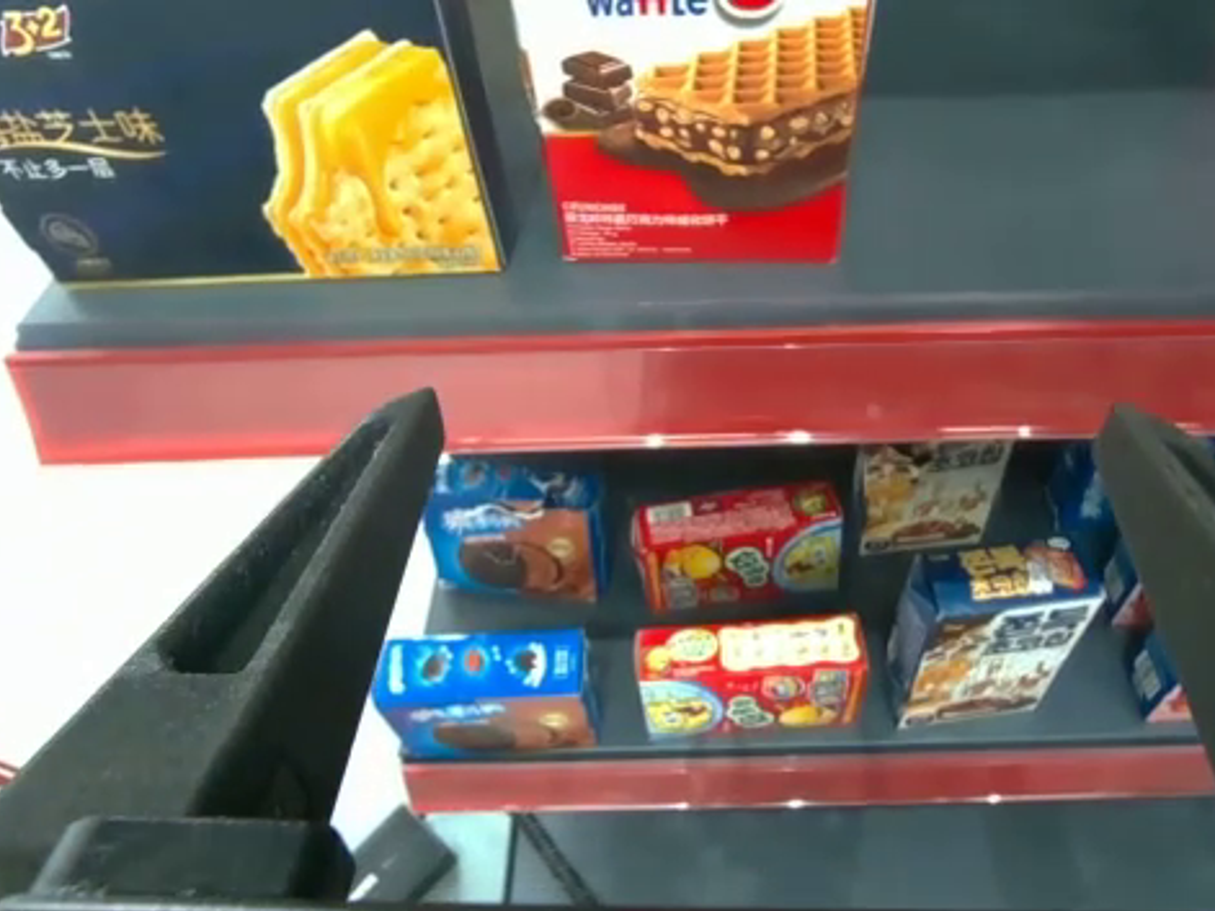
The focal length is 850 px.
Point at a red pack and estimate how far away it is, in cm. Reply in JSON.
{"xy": [733, 545], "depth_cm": 55.7}
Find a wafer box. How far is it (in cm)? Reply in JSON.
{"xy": [199, 140], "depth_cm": 23.5}
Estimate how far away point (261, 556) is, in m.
0.090
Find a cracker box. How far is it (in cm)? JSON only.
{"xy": [739, 674], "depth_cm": 49.1}
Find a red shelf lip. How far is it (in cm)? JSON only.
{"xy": [1020, 378], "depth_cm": 26.0}
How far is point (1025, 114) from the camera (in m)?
0.303
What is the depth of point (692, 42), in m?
0.217
